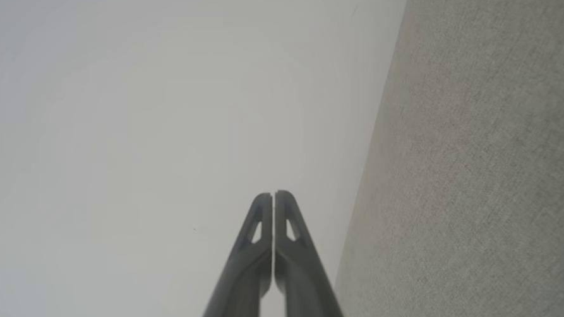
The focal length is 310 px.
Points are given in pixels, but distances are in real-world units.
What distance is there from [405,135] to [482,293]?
0.520 feet

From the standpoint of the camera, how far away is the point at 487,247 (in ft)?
0.64

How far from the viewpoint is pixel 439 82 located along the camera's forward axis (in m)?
0.26

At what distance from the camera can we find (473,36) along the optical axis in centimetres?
21.2

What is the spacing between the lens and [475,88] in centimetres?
20.9

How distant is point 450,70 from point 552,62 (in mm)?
90

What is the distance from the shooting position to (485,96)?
198 mm

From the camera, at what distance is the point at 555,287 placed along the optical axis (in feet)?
0.49

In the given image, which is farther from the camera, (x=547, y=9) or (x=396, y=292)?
(x=396, y=292)

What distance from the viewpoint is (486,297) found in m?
0.20

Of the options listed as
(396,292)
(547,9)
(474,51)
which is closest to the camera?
(547,9)

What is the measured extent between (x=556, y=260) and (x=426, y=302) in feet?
0.45

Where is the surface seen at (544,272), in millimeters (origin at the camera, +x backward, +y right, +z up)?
(-156, 129, -56)

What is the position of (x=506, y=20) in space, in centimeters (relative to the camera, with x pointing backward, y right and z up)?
(-18.3, 13.3, 8.2)

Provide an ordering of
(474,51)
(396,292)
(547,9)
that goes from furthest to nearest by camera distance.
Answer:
(396,292), (474,51), (547,9)

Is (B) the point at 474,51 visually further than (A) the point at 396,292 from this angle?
No

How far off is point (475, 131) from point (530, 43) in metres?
0.06

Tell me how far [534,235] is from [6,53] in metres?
0.68

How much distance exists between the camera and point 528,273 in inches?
6.53

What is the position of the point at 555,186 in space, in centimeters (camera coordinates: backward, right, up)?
(-15.1, 13.0, -1.3)

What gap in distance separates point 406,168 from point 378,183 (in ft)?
0.27

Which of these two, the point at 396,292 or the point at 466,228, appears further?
the point at 396,292

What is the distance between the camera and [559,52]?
0.485 feet
